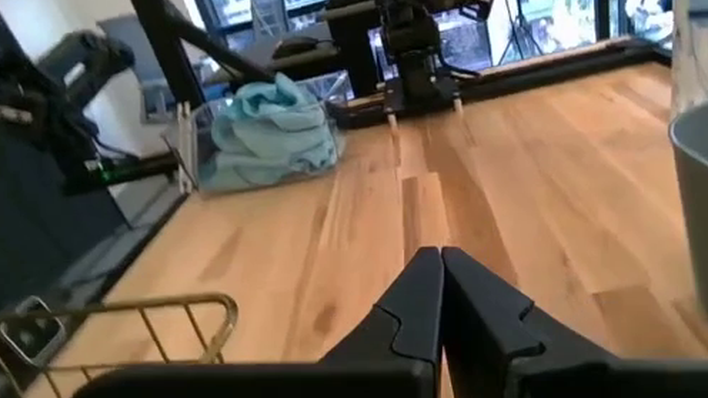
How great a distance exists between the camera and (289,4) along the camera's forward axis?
3590 mm

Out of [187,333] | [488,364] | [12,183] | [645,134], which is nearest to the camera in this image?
[488,364]

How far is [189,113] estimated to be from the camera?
0.771m

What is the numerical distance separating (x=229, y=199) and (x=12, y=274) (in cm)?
222.1

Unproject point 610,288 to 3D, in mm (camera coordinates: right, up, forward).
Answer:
(181, -64, 310)

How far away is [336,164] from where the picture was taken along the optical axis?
2.147 ft

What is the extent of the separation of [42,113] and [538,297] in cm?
76.5

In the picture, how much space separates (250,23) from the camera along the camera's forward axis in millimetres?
3662

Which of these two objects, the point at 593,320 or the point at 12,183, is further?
the point at 12,183

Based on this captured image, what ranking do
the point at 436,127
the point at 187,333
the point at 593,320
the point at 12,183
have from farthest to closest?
the point at 12,183 → the point at 436,127 → the point at 187,333 → the point at 593,320

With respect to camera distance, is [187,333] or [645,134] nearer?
[187,333]

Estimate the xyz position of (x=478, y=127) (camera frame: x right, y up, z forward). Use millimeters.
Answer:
(177, 101, 635)

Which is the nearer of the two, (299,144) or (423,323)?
(423,323)

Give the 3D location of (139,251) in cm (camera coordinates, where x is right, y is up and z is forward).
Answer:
(-25.7, -6.3, 58.7)

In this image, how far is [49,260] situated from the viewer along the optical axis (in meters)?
2.520

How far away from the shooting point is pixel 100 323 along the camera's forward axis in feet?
1.532

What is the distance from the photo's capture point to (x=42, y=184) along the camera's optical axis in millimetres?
2528

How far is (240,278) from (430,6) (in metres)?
0.364

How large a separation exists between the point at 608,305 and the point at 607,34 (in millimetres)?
2710

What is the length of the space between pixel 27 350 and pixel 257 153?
1.023ft

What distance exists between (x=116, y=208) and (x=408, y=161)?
2827mm

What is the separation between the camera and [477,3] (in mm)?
540

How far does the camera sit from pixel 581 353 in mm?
58
